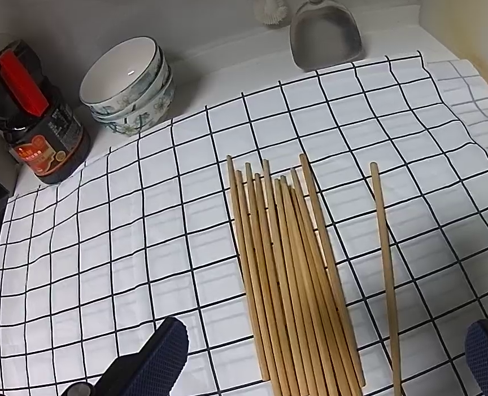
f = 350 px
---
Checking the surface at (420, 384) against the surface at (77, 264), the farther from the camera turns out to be the surface at (77, 264).
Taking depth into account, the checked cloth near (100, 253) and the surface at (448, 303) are 35.8 centimetres apart.
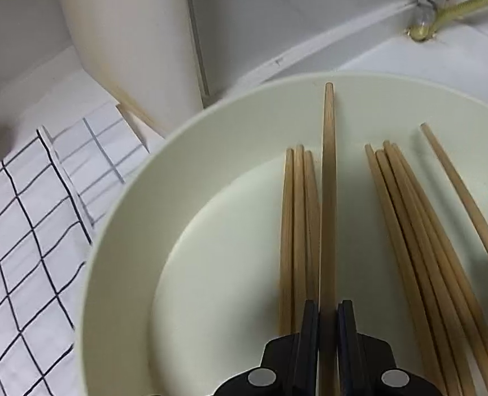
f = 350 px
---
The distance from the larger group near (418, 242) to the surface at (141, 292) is 16.1 centimetres.
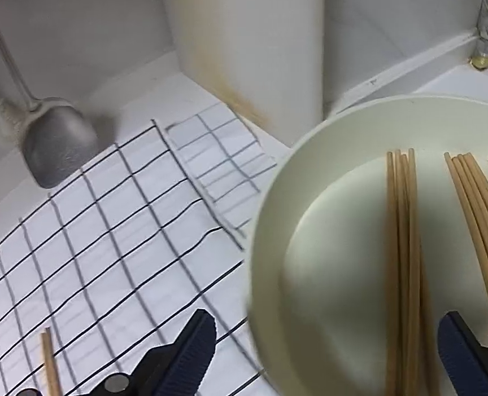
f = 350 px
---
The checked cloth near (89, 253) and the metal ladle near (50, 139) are 13.6 centimetres apart.
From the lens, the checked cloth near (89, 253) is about 31.5 centimetres away.
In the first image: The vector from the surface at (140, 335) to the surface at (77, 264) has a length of 12.6 centimetres.
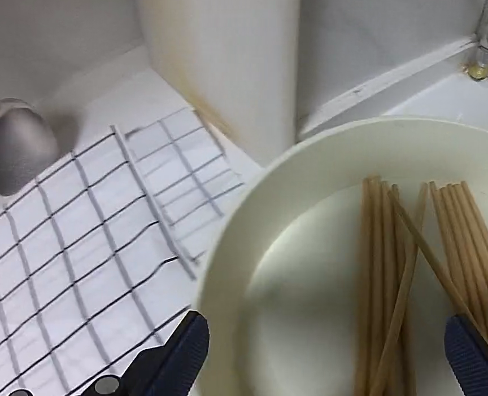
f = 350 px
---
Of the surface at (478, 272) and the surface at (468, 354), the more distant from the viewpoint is the surface at (478, 272).
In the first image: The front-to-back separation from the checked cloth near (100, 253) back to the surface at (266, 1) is 5.7 centimetres.
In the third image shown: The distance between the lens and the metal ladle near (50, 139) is 34.1 centimetres.
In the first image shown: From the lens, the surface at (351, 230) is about 30.8 centimetres away.
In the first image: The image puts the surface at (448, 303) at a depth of 24.6 centimetres.
